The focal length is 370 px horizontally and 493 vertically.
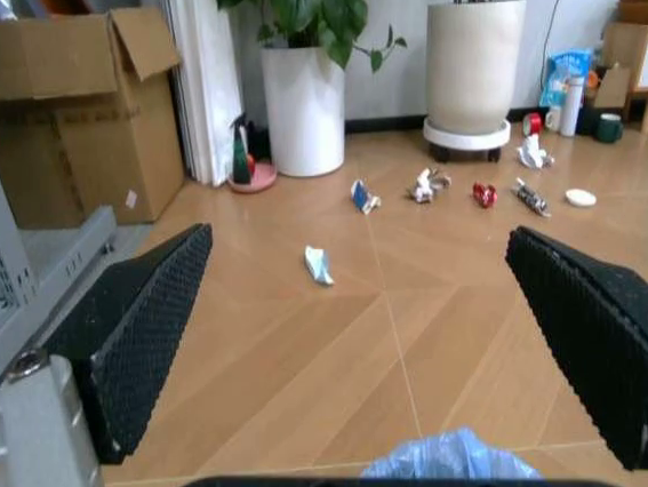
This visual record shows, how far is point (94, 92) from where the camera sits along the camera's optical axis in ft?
3.961

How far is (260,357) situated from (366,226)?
1.874 feet

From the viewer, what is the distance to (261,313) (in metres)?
0.980

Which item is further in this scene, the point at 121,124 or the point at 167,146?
the point at 167,146

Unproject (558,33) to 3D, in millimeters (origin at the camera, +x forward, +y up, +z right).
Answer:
(1937, 847, 1266)

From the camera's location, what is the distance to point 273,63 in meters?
1.512

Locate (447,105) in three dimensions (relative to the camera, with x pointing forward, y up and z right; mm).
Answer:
(1594, 452, 543)

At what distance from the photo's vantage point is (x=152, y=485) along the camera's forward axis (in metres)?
0.654

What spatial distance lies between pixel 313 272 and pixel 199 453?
48.2 centimetres

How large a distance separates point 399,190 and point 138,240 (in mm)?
993

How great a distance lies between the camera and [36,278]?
0.951 metres

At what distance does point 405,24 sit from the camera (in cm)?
192.3

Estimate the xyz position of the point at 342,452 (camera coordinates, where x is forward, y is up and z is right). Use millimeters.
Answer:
(676, -284, 35)

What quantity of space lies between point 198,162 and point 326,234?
71.8cm

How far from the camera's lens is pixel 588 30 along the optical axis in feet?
6.341

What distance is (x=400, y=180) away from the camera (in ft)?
5.141

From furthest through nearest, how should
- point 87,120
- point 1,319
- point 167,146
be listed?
point 167,146
point 87,120
point 1,319

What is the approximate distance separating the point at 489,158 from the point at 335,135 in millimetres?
712

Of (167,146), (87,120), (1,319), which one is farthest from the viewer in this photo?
(167,146)

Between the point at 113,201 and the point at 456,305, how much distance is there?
1221 mm

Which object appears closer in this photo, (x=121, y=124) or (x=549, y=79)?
(x=121, y=124)

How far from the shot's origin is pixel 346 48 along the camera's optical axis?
1.433 metres
